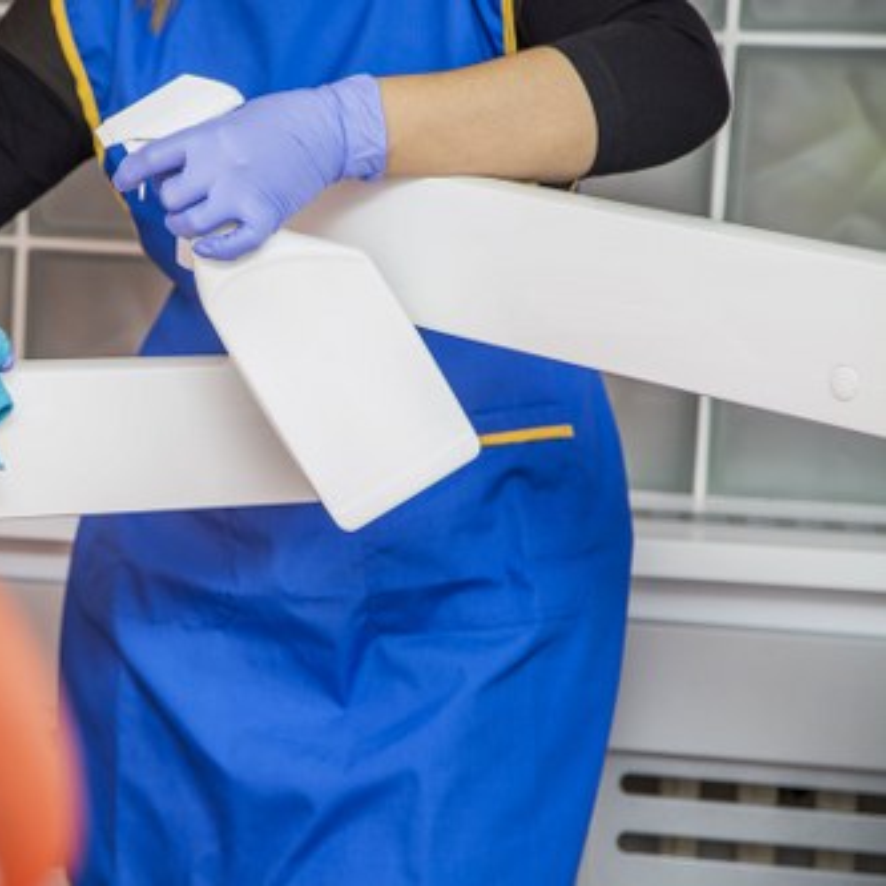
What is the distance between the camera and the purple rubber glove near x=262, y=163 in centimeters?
164 cm.
